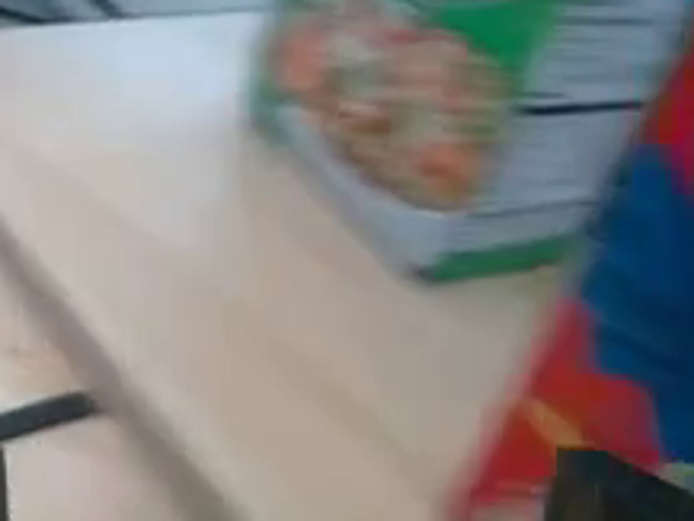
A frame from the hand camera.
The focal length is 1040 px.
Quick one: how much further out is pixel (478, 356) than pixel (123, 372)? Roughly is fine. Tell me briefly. Around 3 cm deeper.
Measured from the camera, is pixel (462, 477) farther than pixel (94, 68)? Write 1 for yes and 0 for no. 0
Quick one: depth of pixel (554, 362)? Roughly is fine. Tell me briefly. 15 cm.
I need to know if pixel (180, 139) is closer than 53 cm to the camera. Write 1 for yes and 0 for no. 1
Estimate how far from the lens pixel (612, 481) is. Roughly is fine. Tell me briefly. It's roughly 10 cm from the lens.
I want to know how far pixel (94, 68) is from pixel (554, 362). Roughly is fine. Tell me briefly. The distance is about 15 cm.
